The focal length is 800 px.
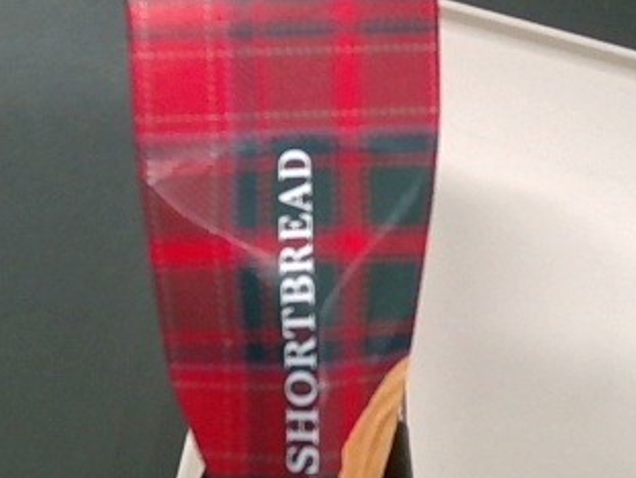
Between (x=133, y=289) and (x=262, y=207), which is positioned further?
(x=133, y=289)

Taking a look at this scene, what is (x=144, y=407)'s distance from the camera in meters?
0.317

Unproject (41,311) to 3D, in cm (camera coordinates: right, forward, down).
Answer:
(-10.6, 31.3, 2.8)

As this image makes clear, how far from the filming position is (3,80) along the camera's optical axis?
305 mm

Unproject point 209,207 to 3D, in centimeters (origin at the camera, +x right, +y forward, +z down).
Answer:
(-1.3, 9.9, -0.4)

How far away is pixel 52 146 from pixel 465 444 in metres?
0.198

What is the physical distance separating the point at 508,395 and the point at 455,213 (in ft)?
0.248

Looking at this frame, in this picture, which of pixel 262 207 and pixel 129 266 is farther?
pixel 129 266

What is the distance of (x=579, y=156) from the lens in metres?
0.310

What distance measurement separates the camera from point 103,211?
0.310 metres

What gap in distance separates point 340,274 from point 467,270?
217mm

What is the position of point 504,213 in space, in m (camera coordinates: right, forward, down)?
(0.074, 0.310, -0.010)

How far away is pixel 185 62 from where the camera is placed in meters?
0.097

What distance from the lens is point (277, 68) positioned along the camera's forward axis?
97 mm

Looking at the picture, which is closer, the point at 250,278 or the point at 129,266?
the point at 250,278

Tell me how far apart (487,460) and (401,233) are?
238mm

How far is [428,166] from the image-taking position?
10.1 cm

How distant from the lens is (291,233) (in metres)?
0.100

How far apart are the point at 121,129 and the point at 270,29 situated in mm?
223

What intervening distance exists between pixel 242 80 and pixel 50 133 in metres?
0.231

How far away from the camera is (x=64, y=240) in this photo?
0.311 m
